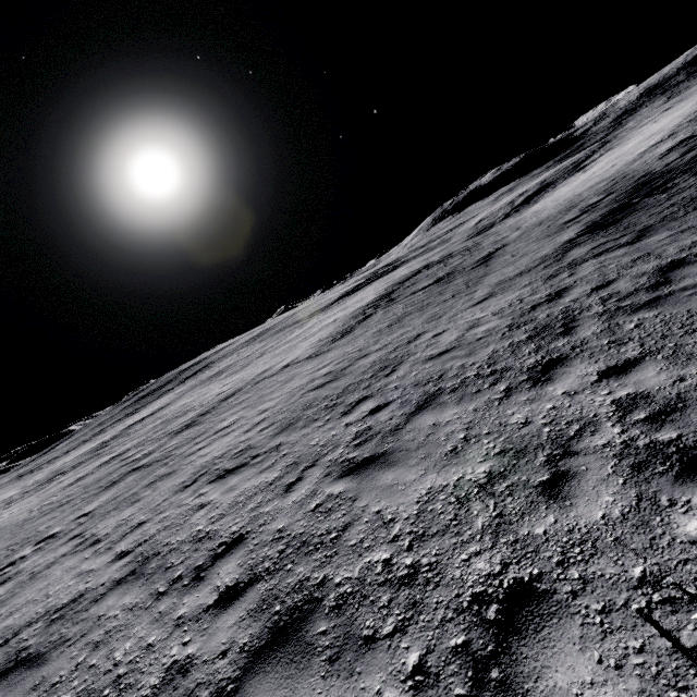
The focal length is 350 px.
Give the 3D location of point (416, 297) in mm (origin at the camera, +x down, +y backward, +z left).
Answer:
(-2602, -17906, -3497)

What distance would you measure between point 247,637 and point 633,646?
3.33 meters

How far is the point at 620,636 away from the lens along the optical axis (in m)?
2.24

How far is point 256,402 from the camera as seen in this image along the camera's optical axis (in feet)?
46.0

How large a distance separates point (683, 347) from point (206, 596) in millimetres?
7004

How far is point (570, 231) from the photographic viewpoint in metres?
14.4

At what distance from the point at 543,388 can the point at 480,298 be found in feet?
24.7

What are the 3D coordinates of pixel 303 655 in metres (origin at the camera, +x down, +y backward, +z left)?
(2.75, -3.13, 0.41)

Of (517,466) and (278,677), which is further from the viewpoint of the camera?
(517,466)

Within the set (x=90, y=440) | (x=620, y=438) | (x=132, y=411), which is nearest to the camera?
(x=620, y=438)

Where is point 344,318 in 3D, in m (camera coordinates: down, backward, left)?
(-2.04, -23.75, 0.26)

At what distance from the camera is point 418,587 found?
3.20m

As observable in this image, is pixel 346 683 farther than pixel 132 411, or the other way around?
pixel 132 411

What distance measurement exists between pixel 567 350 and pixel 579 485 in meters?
3.25

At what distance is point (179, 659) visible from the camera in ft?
12.3

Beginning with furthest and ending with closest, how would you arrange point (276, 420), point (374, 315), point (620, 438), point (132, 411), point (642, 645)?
point (132, 411) → point (374, 315) → point (276, 420) → point (620, 438) → point (642, 645)

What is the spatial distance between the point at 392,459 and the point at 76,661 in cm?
490

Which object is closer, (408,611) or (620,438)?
(408,611)

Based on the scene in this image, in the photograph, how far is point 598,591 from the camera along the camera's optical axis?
8.25ft

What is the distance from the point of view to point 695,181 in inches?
458

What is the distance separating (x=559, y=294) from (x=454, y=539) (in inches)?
294

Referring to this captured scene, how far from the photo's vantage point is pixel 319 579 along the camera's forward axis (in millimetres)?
3828

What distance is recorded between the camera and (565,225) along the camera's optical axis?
15.6 meters
